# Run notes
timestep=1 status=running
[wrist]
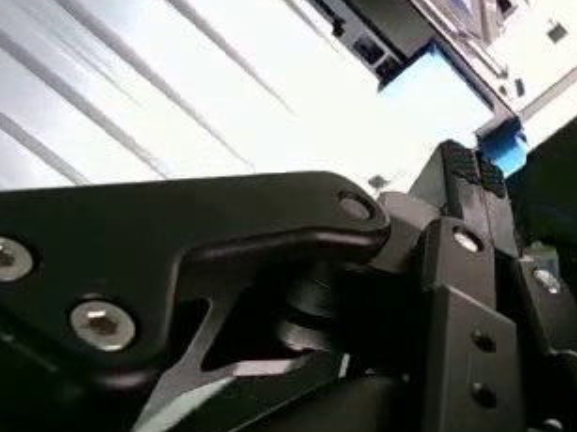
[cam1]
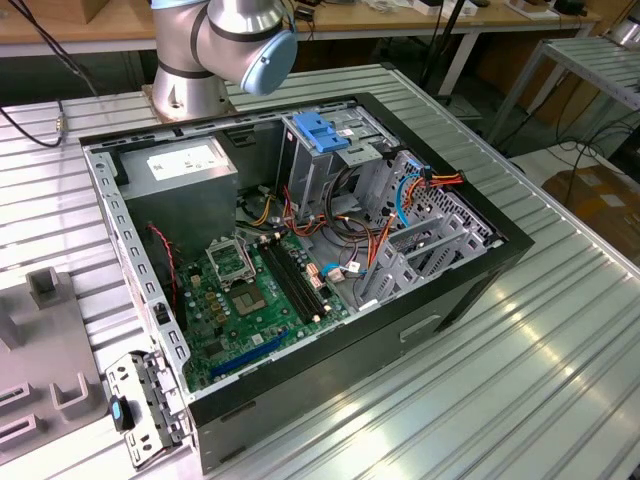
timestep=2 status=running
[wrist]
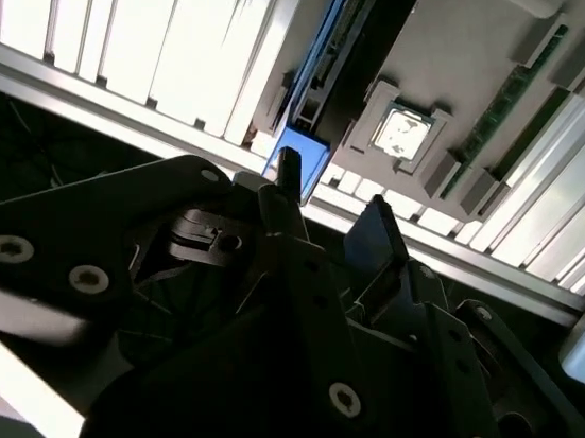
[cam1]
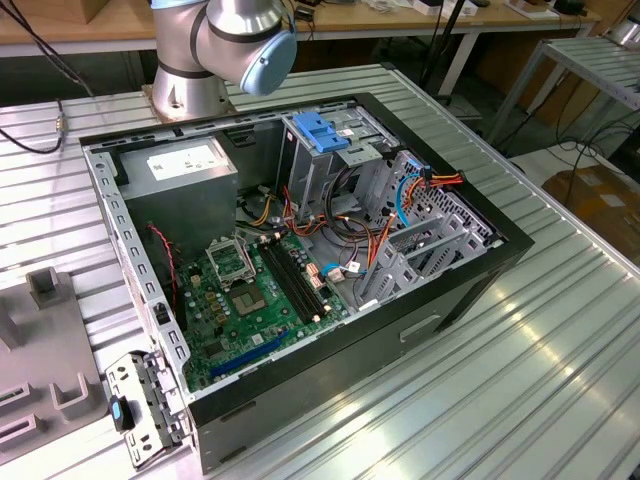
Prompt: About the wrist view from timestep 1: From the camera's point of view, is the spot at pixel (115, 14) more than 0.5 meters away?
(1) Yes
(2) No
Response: 2

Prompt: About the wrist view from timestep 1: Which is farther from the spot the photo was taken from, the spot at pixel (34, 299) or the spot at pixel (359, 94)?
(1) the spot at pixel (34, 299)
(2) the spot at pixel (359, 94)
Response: 2

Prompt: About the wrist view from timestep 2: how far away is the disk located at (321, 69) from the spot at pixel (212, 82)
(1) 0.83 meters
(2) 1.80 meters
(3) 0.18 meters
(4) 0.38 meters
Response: 3

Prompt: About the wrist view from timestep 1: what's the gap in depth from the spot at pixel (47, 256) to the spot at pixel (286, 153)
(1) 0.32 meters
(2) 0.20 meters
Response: 1

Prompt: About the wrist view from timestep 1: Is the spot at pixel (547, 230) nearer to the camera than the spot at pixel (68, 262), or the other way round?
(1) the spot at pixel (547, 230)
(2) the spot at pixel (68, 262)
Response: 2

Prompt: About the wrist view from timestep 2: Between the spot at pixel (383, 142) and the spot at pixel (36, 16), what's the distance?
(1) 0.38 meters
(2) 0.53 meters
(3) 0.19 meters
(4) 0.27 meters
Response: 4

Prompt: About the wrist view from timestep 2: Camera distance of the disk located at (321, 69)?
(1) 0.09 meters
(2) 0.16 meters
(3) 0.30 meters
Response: 2

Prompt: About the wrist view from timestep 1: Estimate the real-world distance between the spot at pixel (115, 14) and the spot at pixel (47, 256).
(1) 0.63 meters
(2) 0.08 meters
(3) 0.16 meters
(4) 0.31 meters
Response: 4

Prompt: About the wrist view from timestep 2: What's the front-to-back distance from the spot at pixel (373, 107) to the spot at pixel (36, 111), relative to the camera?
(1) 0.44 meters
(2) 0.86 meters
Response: 2

